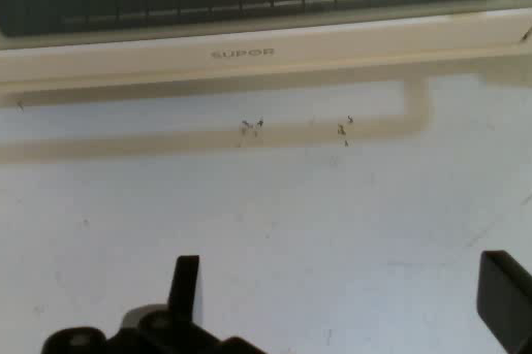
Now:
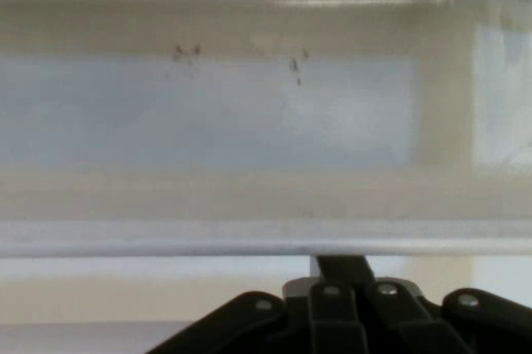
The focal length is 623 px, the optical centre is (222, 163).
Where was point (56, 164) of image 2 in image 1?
[156, 223]
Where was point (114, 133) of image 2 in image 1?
[199, 195]
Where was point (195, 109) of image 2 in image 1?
[262, 171]
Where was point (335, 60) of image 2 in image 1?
[374, 121]
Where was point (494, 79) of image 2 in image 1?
[512, 128]
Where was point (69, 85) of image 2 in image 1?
[161, 158]
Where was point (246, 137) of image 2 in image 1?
[305, 191]
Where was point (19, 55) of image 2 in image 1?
[120, 137]
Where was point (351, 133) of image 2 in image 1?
[393, 182]
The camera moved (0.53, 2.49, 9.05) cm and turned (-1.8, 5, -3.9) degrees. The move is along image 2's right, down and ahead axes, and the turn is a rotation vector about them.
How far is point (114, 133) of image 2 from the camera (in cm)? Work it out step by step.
In image 1: (199, 195)
Lens distortion: small
Without the rotation = (199, 195) rotated by (1.8, -5, 3.9) degrees = (143, 172)
Parallax in y = 172 − 133 = 39 px
Pixels from centre = 172 − 163 = 9 px
Depth = (focal length × move down − pixels from centre × move ahead) / parallax = (623 × 2.49 − 9 × 9.05) / 39 = (1551.27 − 81.45) / 39 = 1469.82 / 39 = 37.7 cm
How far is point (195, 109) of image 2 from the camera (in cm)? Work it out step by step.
In image 1: (262, 171)
Lens distortion: small
Without the rotation = (262, 171) rotated by (1.8, -5, 3.9) degrees = (208, 152)
Parallax in y = 152 − 109 = 43 px
Pixels from centre = 152 − 163 = -11 px
Depth = (focal length × move down − pixels from centre × move ahead) / parallax = (623 × 2.49 − (-11) × 9.05) / 43 = (1551.27 − (-99.55)) / 43 = 1650.82 / 43 = 38.4 cm
